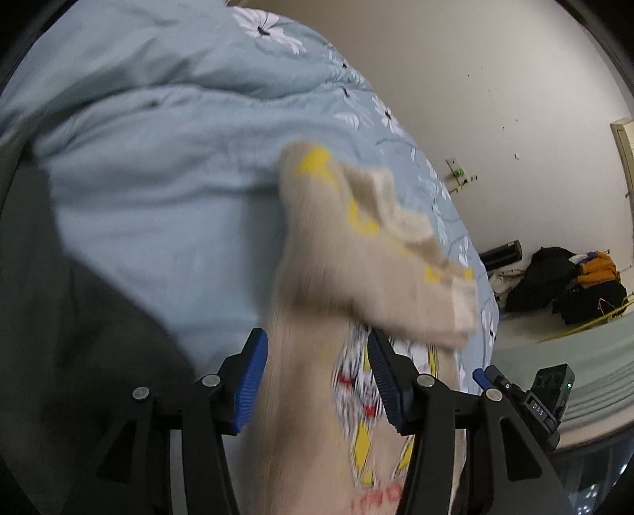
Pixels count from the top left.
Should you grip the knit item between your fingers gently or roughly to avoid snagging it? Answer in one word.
Gently
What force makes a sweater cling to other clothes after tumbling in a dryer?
Electrostatic attraction
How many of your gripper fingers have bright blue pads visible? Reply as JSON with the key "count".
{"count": 2}
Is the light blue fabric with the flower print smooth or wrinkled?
The light blue fabric is wrinkled.
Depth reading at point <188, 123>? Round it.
roughly 16cm
